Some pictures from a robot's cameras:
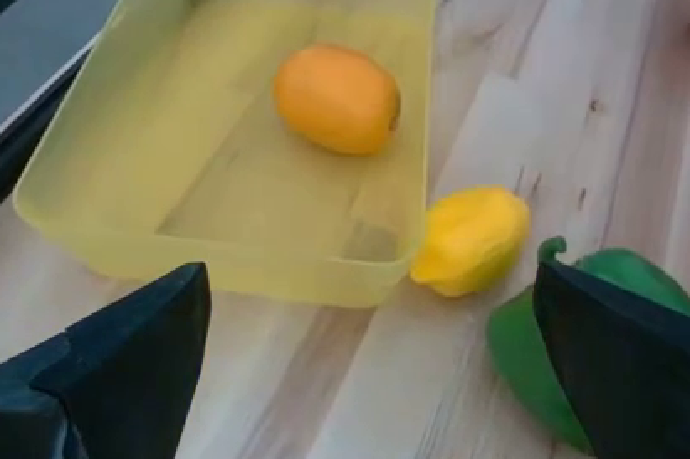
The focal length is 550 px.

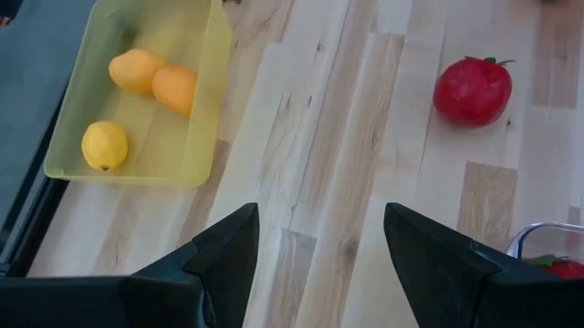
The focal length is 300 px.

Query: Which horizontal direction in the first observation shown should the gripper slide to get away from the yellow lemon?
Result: Left
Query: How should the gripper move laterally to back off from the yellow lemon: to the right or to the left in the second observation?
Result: Right
